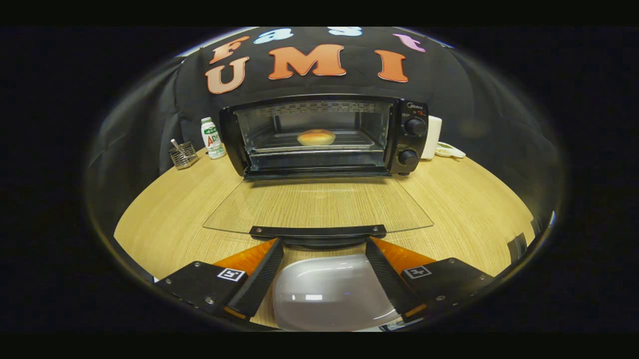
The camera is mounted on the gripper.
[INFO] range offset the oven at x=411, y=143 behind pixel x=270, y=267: 14 centimeters
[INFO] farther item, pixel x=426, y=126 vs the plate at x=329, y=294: Pixel x=426, y=126
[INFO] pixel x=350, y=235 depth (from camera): 16 centimeters
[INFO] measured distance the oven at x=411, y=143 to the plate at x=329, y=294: 28 centimeters
